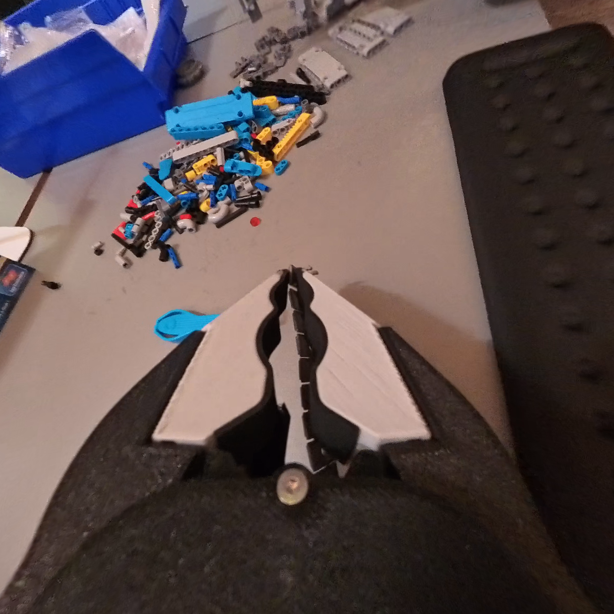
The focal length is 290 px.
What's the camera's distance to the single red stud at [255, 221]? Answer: The distance from the camera to the single red stud at [255, 221] comes out to 0.240 metres.
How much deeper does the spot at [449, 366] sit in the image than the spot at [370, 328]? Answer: The extra depth of the spot at [449, 366] over the spot at [370, 328] is 0.065 metres.
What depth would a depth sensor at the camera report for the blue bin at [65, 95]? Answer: The estimated depth of the blue bin at [65, 95] from the camera is 0.301 metres.
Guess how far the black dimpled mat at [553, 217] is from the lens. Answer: The camera sees the black dimpled mat at [553, 217] at a depth of 0.156 metres.
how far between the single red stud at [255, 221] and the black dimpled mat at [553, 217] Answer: The segment joining the single red stud at [255, 221] and the black dimpled mat at [553, 217] has a length of 0.195 metres.
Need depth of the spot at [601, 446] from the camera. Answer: The distance from the camera to the spot at [601, 446] is 0.119 metres.
